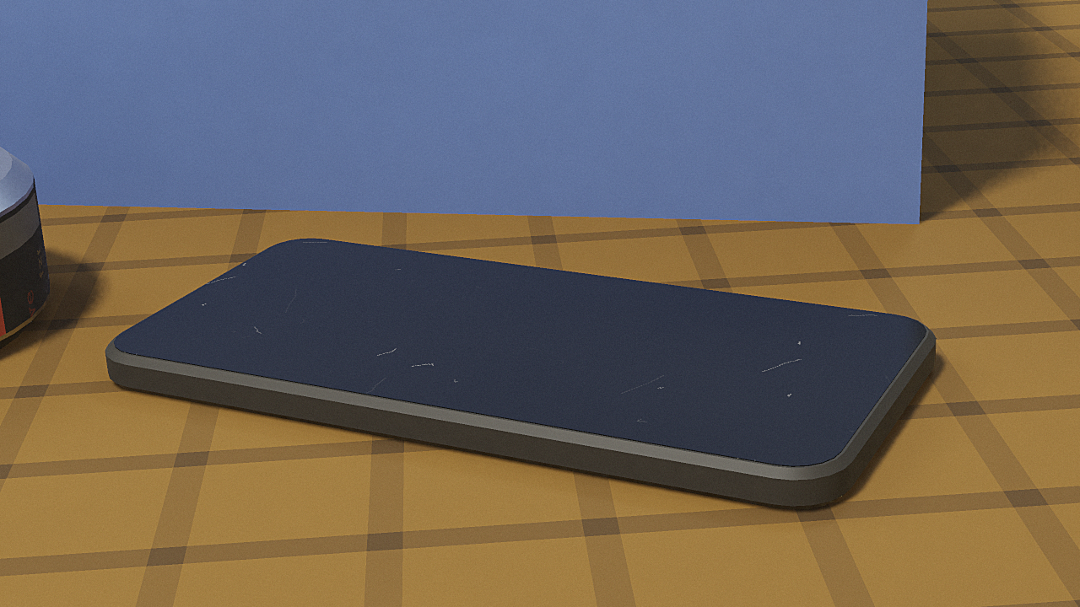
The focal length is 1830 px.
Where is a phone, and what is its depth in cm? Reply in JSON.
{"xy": [542, 367], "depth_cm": 35.5}
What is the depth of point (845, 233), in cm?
44.4
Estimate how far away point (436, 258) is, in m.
0.415
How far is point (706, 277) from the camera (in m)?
0.419
